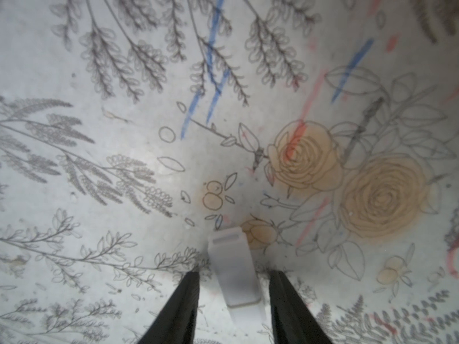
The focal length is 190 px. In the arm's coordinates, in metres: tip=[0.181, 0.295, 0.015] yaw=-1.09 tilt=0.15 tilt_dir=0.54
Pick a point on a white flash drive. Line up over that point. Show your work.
White flash drive: at (237, 288)
Going straight down, the gripper lands at: (235, 281)
Gap right in the picture ≈ 0.000 m
Gap up in the picture ≈ 0.001 m
Picture right, in the arm's axes = (cos(yaw), sin(yaw)) = (cos(-1.09), sin(-1.09)) = (0.462, -0.887)
Picture up, in the arm's axes = (-sin(yaw), cos(yaw)) = (0.887, 0.462)
Move = gap right × picture right + gap up × picture up = 0.000 × (0.462, -0.887) + 0.001 × (0.887, 0.462) = (0.001, 0.000) m
New position = tip + move = (0.181, 0.295) + (0.001, 0.000) = (0.182, 0.295) m
Distance to move = √(0.001² + 0.000²) = 0.001 m
Already lined up (within 0.02 m)? 0.001 < 0.02, so yes
